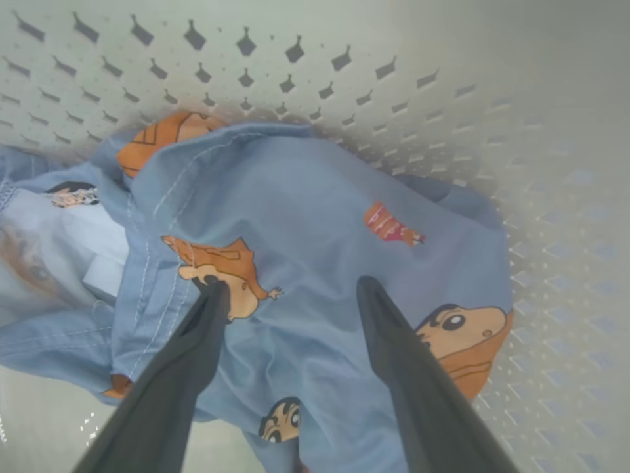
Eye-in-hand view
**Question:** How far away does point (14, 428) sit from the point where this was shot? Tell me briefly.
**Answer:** Measured from the camera, point (14, 428) is 15.1 cm away.

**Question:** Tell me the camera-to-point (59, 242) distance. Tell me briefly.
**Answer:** Looking through the camera, point (59, 242) is about 13.6 cm away.

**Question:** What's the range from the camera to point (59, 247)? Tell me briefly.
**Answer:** Measured from the camera, point (59, 247) is 13.7 cm away.

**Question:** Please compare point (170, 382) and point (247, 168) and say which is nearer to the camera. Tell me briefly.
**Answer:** Of point (170, 382) and point (247, 168), the shallower in depth is point (170, 382).

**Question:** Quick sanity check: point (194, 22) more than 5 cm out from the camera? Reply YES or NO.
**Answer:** YES

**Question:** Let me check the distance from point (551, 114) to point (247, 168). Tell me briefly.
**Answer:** As the crow flies, point (551, 114) to point (247, 168) is 8.6 cm.

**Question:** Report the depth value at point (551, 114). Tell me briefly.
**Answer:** In this image, the depth of point (551, 114) is roughly 8.7 cm.

